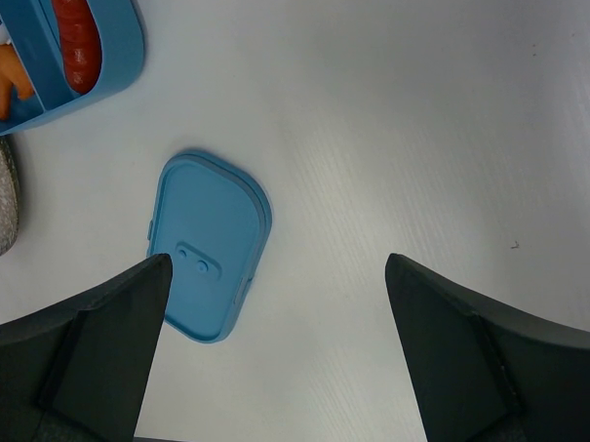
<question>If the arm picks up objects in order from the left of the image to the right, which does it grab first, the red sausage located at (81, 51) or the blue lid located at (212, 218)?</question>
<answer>the red sausage</answer>
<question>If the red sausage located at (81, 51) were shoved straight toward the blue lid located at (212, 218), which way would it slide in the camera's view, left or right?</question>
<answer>right</answer>
